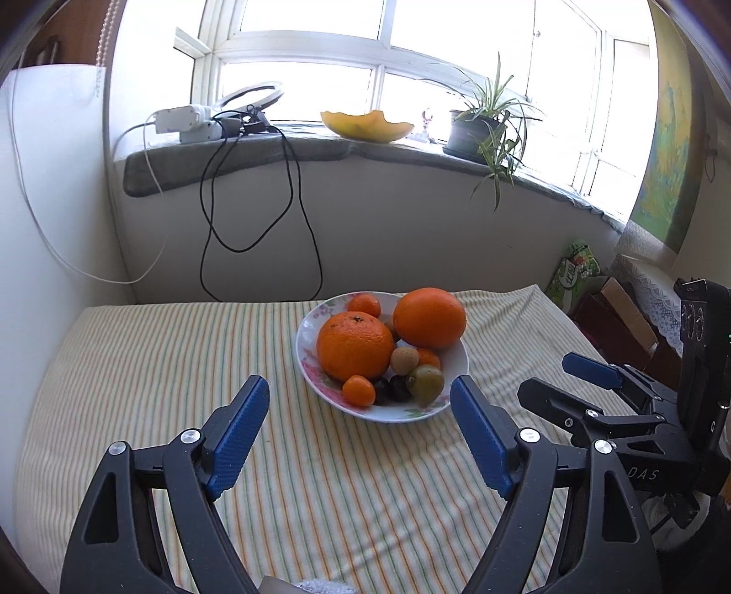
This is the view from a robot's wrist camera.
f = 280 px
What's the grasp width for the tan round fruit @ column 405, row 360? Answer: The span of the tan round fruit @ column 405, row 360 from edge to edge is 2.6 centimeters.
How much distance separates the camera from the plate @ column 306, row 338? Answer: From where the picture was taken, the plate @ column 306, row 338 is about 27.7 centimeters away.
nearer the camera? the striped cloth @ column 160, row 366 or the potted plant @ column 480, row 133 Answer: Comparing how far the striped cloth @ column 160, row 366 and the potted plant @ column 480, row 133 are from the camera, the nearer is the striped cloth.
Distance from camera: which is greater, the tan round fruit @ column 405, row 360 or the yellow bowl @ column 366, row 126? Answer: Looking at the tan round fruit @ column 405, row 360 and the yellow bowl @ column 366, row 126, the one further back is the yellow bowl.
